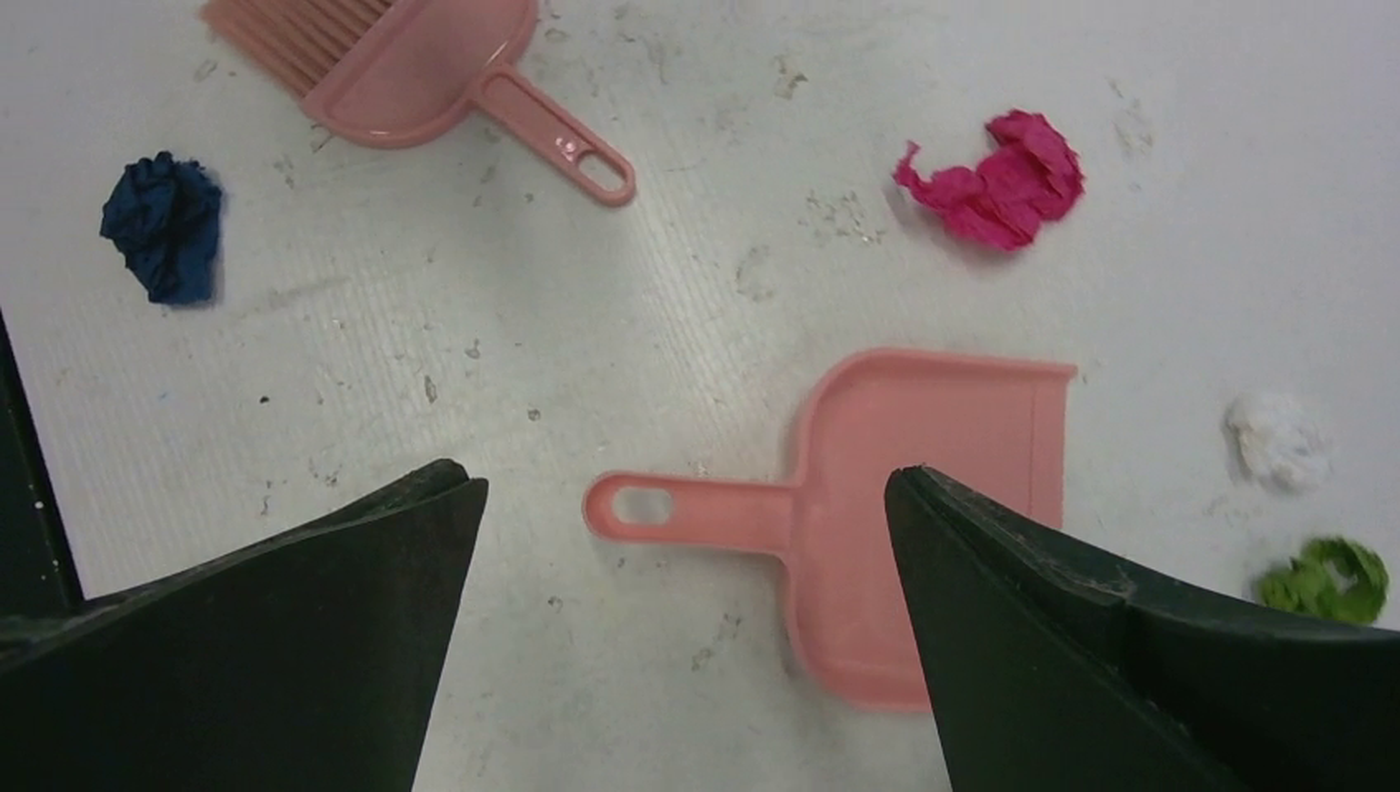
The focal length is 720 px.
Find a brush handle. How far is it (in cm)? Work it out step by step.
Location: (512, 99)
Edges: (481, 74), (631, 196)
Apparent size = √((631 - 481)² + (196 - 74)²) = 193 px
Physical size ≈ 8.6 cm
Distance = focal length × physical size / apparent size = 720 × 8.6 / 193 = 32.1 cm
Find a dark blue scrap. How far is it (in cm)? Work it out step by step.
Location: (167, 197)
Edges: (155, 302), (166, 152)
Apparent size = √((166 - 155)² + (302 - 152)²) = 150 px
Physical size ≈ 6.3 cm
Distance = focal length × physical size / apparent size = 720 × 6.3 / 150 = 30.2 cm
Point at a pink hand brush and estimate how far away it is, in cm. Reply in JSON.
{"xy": [392, 65], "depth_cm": 31.1}
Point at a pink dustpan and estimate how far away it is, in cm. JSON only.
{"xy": [960, 413], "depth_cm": 30.8}
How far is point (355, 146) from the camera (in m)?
0.31
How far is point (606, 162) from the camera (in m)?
0.31
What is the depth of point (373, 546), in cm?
10.1
